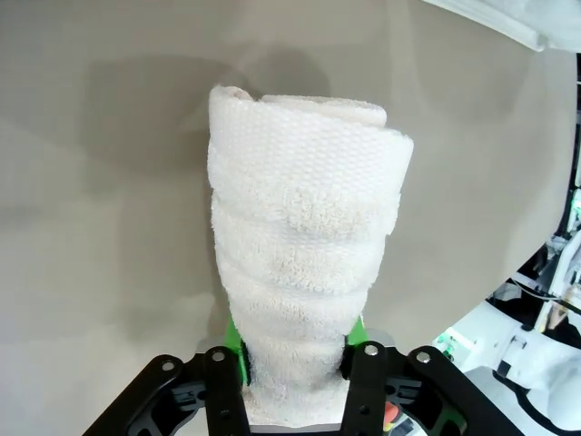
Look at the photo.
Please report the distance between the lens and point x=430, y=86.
Point x=430, y=86 sits about 19.7 centimetres away.
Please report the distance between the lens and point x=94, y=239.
Point x=94, y=239 sits about 12.2 centimetres away.
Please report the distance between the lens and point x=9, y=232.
Point x=9, y=232 sits about 10.0 centimetres away.
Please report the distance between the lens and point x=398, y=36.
Point x=398, y=36 sits about 17.1 centimetres away.
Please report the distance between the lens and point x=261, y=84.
Point x=261, y=84 sits about 14.0 centimetres away.
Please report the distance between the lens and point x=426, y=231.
Point x=426, y=231 sits about 23.9 centimetres away.
